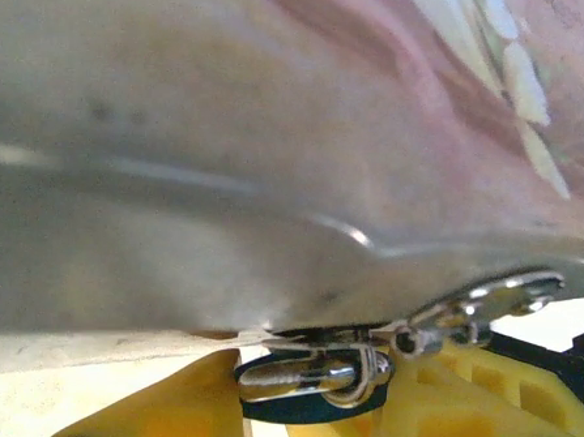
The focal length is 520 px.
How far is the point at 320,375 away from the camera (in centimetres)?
7.2

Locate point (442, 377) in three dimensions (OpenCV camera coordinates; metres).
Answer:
(0.024, 0.025, 0.082)

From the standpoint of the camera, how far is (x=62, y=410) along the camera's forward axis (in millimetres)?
145

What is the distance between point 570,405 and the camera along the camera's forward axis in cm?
11.3

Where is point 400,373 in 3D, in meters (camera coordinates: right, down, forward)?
(0.018, 0.025, 0.084)

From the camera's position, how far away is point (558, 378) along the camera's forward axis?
0.386 ft

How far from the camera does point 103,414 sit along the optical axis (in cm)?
7.3

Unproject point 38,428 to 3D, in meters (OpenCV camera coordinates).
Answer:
(-0.068, 0.056, 0.141)

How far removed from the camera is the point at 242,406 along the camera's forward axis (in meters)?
0.076

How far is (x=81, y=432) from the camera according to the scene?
0.068m

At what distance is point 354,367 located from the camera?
7.3cm

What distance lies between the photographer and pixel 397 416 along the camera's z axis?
0.236ft
